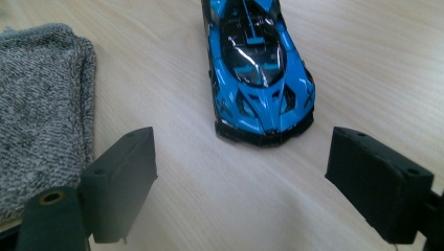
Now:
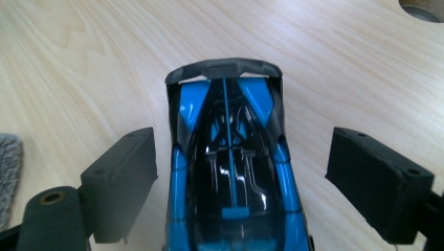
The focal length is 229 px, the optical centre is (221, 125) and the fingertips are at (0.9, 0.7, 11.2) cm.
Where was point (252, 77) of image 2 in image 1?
out of view
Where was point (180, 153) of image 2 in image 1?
[214, 26]
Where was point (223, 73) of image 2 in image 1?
out of view
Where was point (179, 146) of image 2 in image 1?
[212, 22]
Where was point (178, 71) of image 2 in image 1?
out of view
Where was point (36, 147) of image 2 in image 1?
[103, 49]
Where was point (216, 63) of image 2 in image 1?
out of view
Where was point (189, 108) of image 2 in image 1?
[217, 2]
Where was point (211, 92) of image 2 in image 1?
out of view
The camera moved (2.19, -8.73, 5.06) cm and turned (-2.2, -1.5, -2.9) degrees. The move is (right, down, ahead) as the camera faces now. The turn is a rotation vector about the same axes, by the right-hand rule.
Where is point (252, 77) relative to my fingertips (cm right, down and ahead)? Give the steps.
Match in image 1: out of view, so can't triangulate
Estimated depth ≈ 12.6 cm
Right of the camera = (x - centre x) * depth / focal length = (252 - 221) * 12.6 / 229 = 1.7 cm
Down from the camera = (y - centre y) * depth / focal length = (77 - 125) * 12.6 / 229 = -2.6 cm
Offset = (right, down, depth) - fingertips = (1.7, -2.6, 12.6) - (0.9, 0.7, 11.2) = (0.8, -3.3, 1.4) cm
Between the fingers? no
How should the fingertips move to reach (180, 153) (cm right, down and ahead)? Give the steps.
Match in image 1: (214, 26)
Lens distortion: small
With the camera's turn undone = (214, 26) rotated by (2.2, 1.5, 2.9) degrees = (225, 15)
Disparity in y = 15 - 153 = -138 px
Pixels from centre = 15 - 125 = -110 px
Depth = (focal length * move down - pixels from centre * move ahead) / disparity = (229 * (-8.73) - (-110) * 5.06) / (-138) = (-1999.17 - (-556.6)) / (-138) = -1442.57 / (-138) = 10.5 cm
Right of the camera = (x - centre x) * depth / focal length = (180 - 221) * 10.5 / 229 = -1.9 cm
Down from the camera = (y - centre y) * depth / focal length = (153 - 125) * 10.5 / 229 = 1.3 cm
Offset = (right, down, depth) - fingertips = (-1.9, 1.3, 10.5) - (0.9, 0.7, 11.2) = (-2.8, 0.6, -0.7) cm
Between the fingers? maybe
